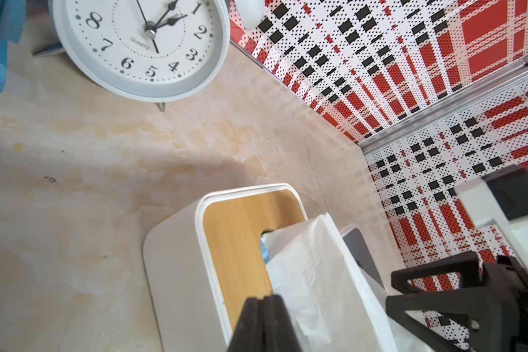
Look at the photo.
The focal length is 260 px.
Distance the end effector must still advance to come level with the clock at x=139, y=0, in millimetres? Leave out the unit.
119
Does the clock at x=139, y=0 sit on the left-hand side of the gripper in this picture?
Yep.
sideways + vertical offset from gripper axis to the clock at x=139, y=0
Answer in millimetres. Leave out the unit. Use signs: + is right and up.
[-73, 101]
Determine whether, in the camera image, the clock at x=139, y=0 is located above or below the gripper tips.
Above.
